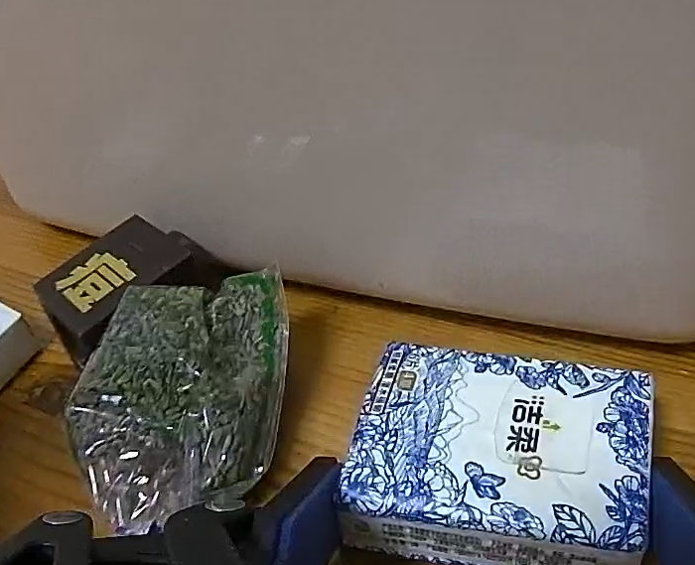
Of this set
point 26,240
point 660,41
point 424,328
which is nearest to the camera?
point 660,41

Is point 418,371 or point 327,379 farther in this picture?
point 327,379

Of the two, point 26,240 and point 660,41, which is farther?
point 26,240

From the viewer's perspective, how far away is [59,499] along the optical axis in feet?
0.60

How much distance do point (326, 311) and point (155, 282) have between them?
52mm

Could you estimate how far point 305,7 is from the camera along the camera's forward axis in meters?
0.14

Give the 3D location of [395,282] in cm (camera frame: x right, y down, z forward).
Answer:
(1.3, 0.0, 19.9)

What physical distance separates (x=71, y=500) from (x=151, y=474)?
36 millimetres

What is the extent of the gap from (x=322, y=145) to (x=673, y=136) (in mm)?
79

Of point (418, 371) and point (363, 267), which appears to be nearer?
point (418, 371)

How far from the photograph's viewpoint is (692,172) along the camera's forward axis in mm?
140

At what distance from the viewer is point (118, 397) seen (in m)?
0.17

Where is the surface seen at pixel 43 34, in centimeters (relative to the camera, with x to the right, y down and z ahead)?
(-8.6, -6.7, 18.5)

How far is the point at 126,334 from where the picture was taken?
0.18m

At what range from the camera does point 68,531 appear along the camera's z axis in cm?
8.9

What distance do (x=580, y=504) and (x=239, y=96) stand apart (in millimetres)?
117

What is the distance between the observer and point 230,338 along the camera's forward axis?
178 millimetres

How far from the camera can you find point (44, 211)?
0.26 metres

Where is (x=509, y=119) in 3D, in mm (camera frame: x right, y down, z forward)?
(33, -34, 147)

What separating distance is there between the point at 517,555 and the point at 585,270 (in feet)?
0.25

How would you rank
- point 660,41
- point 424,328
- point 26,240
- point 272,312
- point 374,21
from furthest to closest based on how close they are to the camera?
point 26,240, point 424,328, point 272,312, point 374,21, point 660,41

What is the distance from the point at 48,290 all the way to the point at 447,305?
112 millimetres

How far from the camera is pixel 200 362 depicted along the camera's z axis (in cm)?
17.4
